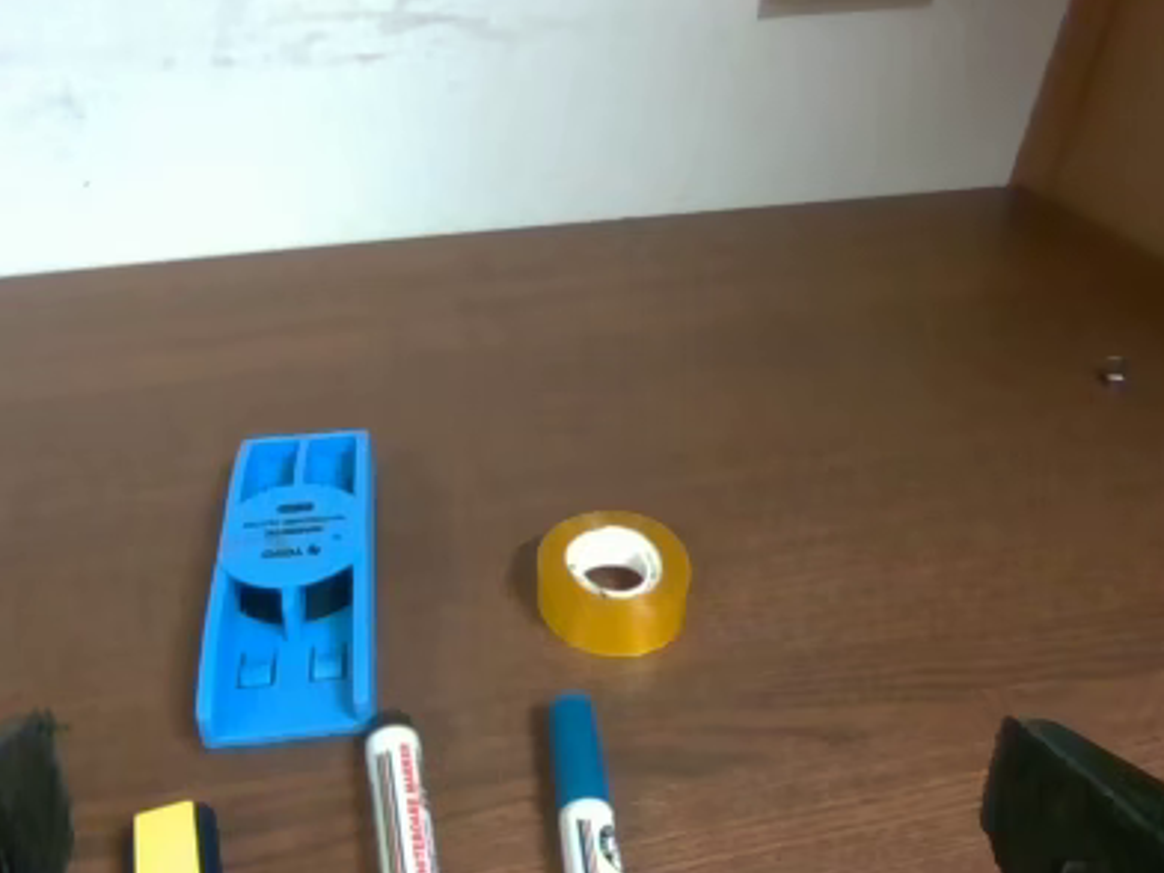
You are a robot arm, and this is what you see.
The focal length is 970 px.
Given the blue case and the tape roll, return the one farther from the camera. tape roll
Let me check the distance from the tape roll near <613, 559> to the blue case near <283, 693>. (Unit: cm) 12.5
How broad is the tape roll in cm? 5.2
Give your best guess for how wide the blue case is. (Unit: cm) 5.4
